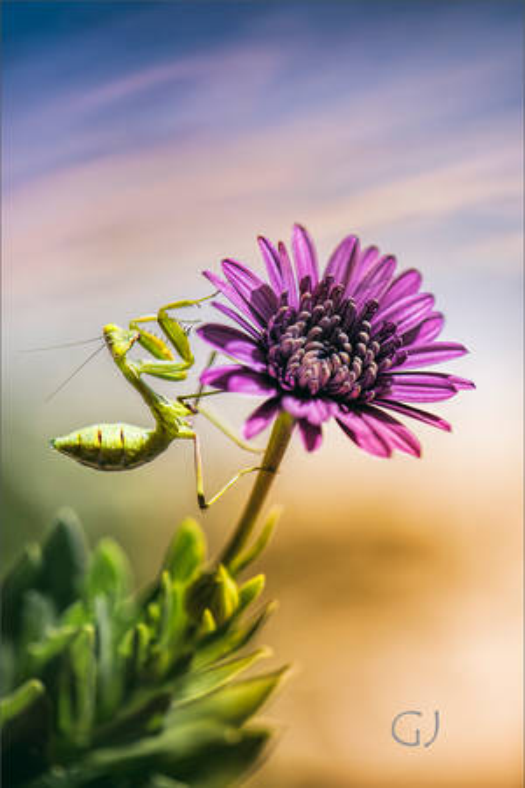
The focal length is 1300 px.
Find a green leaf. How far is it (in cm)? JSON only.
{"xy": [174, 753], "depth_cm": 24.4}
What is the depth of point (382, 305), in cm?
22.6
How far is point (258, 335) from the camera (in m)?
0.21
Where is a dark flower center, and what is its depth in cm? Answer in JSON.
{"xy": [329, 345], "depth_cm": 22.0}
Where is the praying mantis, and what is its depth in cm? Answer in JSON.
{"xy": [161, 408], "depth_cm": 22.6}
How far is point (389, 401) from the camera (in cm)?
21.7
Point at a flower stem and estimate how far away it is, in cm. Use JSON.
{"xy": [259, 485], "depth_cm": 21.7}
